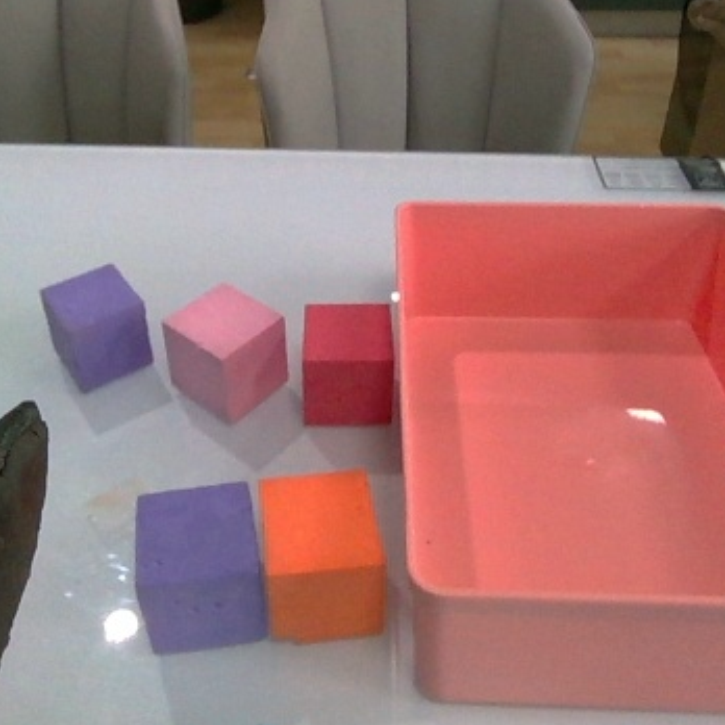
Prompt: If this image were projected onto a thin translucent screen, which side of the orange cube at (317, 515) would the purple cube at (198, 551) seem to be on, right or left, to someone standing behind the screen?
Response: right

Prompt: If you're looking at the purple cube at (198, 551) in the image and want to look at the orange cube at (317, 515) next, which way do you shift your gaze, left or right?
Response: right

